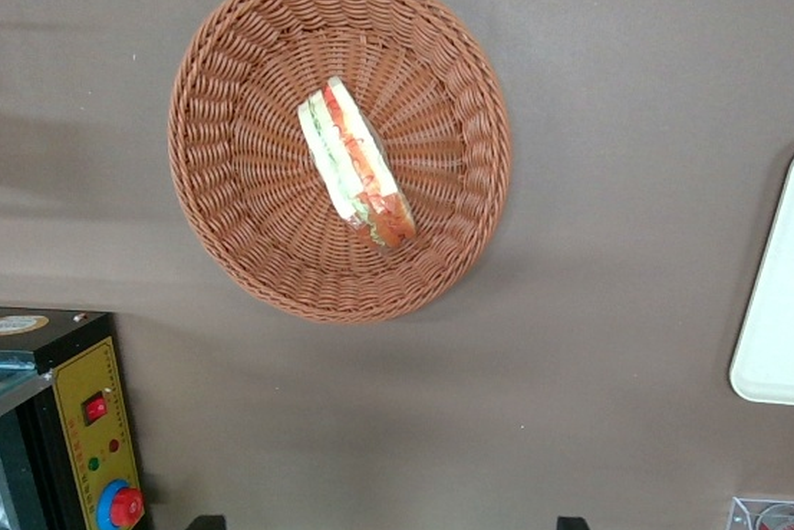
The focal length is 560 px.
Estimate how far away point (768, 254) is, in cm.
53.5
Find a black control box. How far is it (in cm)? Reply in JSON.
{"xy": [76, 453], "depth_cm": 53.8}
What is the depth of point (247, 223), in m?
0.537
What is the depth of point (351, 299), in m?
0.538
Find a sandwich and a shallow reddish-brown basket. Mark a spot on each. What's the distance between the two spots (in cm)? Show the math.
Sandwich: pixel (356, 164), depth ≈ 43.4 cm
Shallow reddish-brown basket: pixel (234, 269), depth ≈ 51.3 cm
Difference in the image plane ≈ 14.3 cm
Depth difference = 51.3 - 43.4 = 7.9 cm
Total distance = sqrt(difference in the image plane^2 + depth difference^2) = sqrt(14.3^2 + 7.9^2) = 16.3 cm
